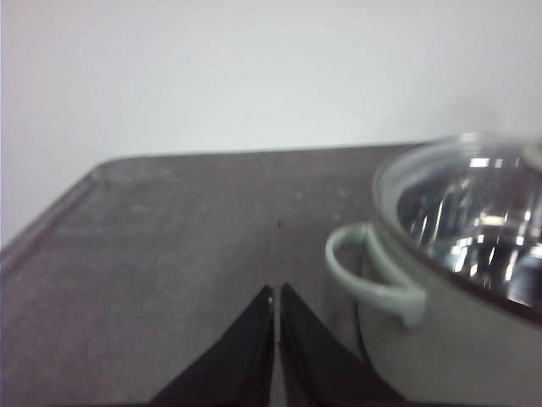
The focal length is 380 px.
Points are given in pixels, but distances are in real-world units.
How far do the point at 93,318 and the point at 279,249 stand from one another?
0.21 metres

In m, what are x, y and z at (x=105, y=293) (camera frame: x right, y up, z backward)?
(-0.184, -0.095, -0.404)

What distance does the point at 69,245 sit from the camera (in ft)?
1.61

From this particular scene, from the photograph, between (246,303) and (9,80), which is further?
(9,80)

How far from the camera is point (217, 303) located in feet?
1.26

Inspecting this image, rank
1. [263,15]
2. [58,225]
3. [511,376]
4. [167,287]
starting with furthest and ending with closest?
[263,15], [58,225], [167,287], [511,376]

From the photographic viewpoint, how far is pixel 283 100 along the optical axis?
2.378 ft

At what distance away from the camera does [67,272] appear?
17.31 inches

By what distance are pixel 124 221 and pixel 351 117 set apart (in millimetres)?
452

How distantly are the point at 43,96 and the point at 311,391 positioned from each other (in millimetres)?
810

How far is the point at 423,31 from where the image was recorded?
2.200 feet

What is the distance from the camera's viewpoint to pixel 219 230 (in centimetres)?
50.7

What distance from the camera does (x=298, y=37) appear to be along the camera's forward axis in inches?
26.50

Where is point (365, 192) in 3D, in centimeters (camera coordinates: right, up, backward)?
(12.7, 1.7, -58.5)

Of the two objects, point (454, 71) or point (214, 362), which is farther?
point (454, 71)

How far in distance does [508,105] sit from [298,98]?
40.0 cm

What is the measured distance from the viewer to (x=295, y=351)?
3.40 inches

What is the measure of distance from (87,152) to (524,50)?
2.743 ft

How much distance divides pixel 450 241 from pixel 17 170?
805mm

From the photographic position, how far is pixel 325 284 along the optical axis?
400 mm

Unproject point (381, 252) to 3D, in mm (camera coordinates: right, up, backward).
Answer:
(60, -30, -230)

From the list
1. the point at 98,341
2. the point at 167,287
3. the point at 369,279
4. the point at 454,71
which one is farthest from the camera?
the point at 454,71
